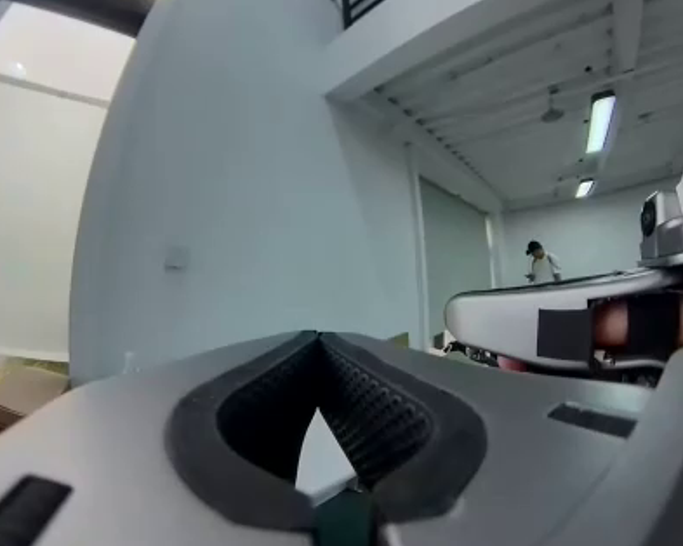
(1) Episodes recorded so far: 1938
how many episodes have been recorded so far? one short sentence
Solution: 1938 episodes have been recorded so far.
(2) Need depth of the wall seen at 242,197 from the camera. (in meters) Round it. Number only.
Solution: 1.1
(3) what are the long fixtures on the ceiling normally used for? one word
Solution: lighting
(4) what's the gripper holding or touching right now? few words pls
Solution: nothing that I can see
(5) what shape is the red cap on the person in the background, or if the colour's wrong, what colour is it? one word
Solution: black
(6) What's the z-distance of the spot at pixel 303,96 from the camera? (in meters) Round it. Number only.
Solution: 1.3
